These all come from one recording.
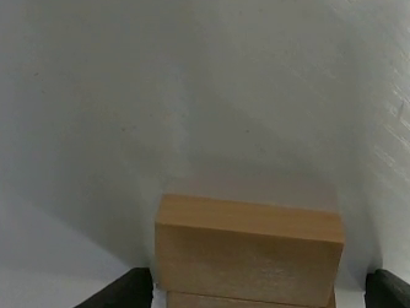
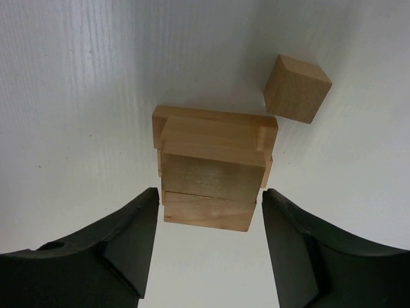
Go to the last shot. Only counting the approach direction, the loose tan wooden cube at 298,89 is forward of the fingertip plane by 30 millimeters.
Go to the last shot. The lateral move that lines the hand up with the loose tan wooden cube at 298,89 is 44 millimeters to the right.
